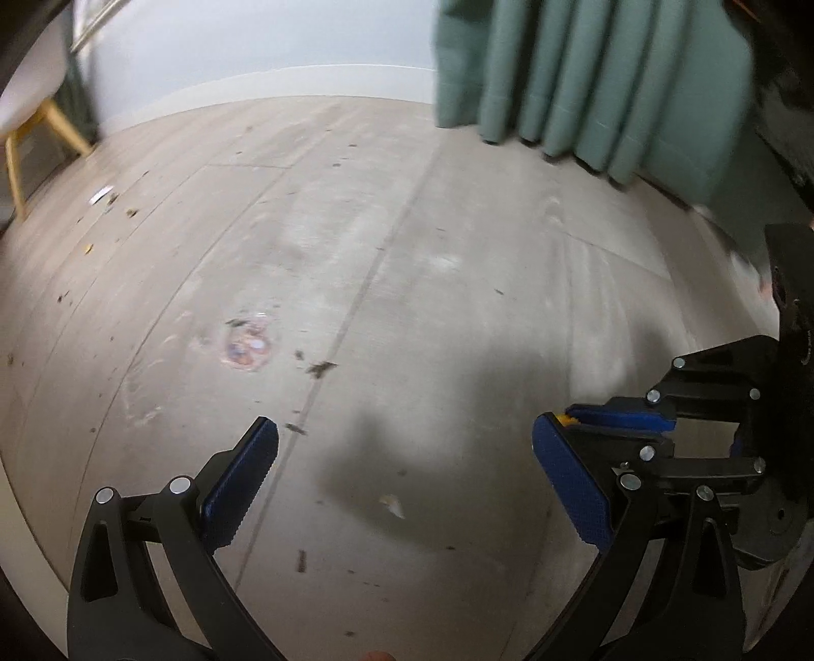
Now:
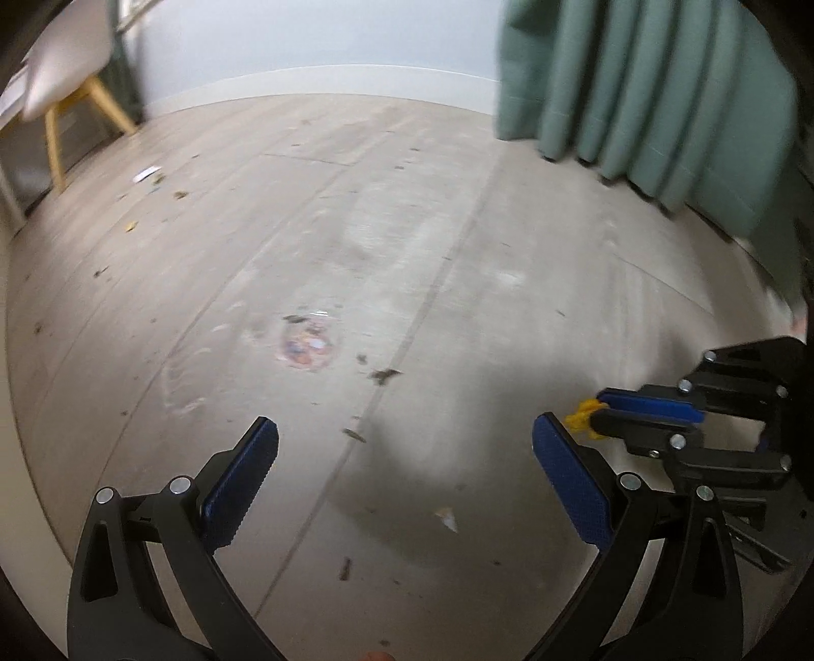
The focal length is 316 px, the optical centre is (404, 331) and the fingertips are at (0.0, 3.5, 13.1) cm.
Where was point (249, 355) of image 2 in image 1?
[197, 361]
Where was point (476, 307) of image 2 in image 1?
[409, 294]
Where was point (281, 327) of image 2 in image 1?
[224, 332]
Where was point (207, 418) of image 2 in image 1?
[163, 426]
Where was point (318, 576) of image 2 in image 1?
[277, 569]
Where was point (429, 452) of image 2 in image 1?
[367, 440]
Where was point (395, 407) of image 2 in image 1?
[332, 399]
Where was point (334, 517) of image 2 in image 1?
[284, 510]
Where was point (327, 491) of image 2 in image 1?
[276, 486]
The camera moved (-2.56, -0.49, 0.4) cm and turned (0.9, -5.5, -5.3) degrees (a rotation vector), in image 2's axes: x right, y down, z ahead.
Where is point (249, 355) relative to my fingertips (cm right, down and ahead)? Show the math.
In image 1: (197, 361)
Lens distortion: too large to triangulate
Depth ≈ 21.2 cm
Right of the camera ≈ -11.4 cm
Down from the camera ≈ 1.8 cm
Offset = (right, down, depth) - fingertips = (-11.4, 1.8, 21.2) - (0.0, 3.5, 13.1) = (-11.4, -1.7, 8.1) cm
Between the fingers? no
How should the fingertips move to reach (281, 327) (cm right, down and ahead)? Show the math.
In image 1: (224, 332)
Lens distortion: too large to triangulate
Depth ≈ 22.5 cm
Right of the camera ≈ -9.2 cm
Down from the camera ≈ -0.3 cm
Offset = (right, down, depth) - fingertips = (-9.2, -0.3, 22.5) - (0.0, 3.5, 13.1) = (-9.2, -3.8, 9.4) cm
Between the fingers? no
